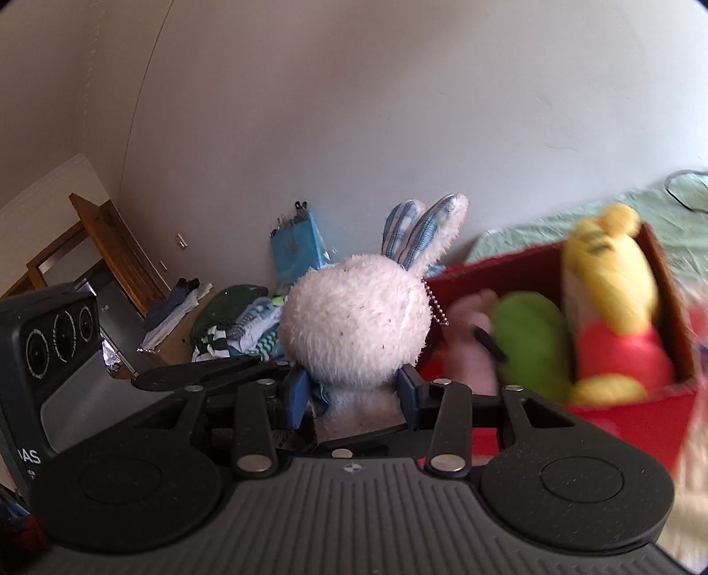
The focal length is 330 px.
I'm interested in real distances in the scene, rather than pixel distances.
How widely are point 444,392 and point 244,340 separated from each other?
2.502 ft

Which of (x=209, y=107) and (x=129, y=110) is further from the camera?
(x=129, y=110)

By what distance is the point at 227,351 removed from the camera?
0.766 m

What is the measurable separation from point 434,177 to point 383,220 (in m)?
0.193

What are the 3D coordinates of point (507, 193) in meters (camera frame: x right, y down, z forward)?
(0.315, -0.201, 0.607)

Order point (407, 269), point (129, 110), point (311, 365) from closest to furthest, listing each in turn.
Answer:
point (311, 365) → point (407, 269) → point (129, 110)

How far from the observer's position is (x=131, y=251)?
2.111 metres

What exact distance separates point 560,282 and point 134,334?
437.6 centimetres

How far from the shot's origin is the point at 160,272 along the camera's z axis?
86.65 inches

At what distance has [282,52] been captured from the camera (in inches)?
25.22

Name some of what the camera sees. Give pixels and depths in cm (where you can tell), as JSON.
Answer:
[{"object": "red box", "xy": [664, 398]}, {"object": "white bunny", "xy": [359, 323], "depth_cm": 11.9}]

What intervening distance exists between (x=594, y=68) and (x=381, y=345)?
0.611 m

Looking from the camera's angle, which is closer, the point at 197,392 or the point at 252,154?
the point at 197,392

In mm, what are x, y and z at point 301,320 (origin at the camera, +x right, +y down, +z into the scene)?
(-21, 11, 125)

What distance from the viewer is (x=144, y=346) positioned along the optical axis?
113.1 centimetres

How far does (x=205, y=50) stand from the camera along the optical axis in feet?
2.390

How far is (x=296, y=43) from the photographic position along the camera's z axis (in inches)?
23.94

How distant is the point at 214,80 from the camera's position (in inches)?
31.43
